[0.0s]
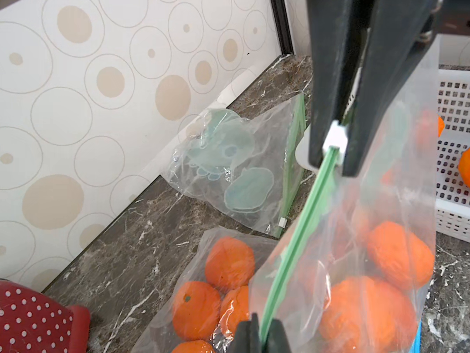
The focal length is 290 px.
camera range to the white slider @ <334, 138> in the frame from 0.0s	4.3 in
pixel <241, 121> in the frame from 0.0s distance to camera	25.0 in
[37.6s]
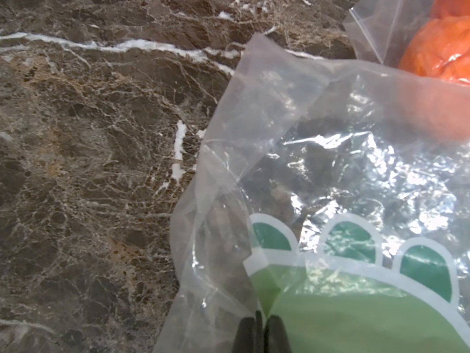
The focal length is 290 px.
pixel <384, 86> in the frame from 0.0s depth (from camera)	3.8 in
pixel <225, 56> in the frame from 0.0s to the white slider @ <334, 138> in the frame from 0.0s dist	30.7 in
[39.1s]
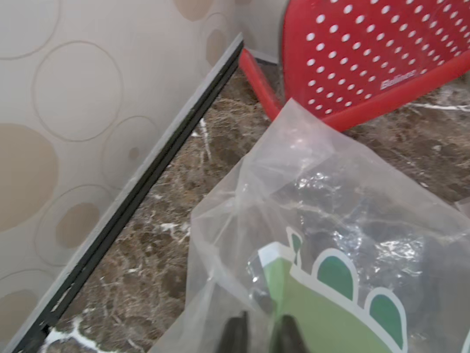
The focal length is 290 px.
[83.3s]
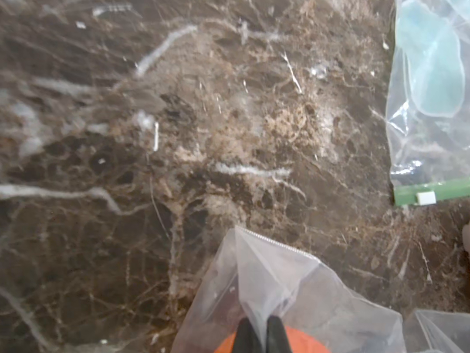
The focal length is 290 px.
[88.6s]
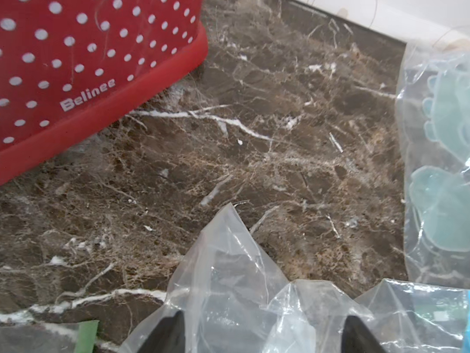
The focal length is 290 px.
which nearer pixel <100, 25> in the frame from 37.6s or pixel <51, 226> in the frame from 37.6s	pixel <51, 226> in the frame from 37.6s
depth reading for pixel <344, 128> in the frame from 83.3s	7.8 in
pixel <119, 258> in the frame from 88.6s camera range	10.0 in
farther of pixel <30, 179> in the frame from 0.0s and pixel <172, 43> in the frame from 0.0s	pixel <172, 43> in the frame from 0.0s
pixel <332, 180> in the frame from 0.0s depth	4.4 in
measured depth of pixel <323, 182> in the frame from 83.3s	7.3 in
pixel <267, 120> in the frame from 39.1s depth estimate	15.3 in
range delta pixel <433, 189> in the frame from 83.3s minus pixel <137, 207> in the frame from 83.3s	3.0 in
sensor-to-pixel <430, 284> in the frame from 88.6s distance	12.0 in
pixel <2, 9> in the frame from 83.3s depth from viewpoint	4.7 in
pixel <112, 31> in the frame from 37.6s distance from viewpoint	8.6 in
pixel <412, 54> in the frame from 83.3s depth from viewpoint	8.7 in
